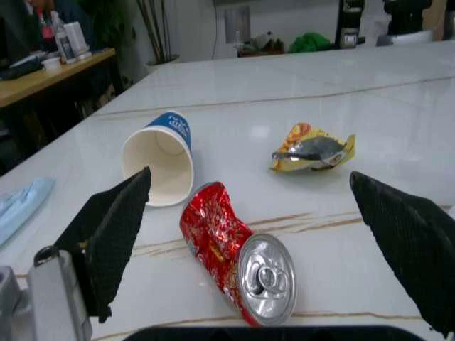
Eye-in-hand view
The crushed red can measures 59 mm across.
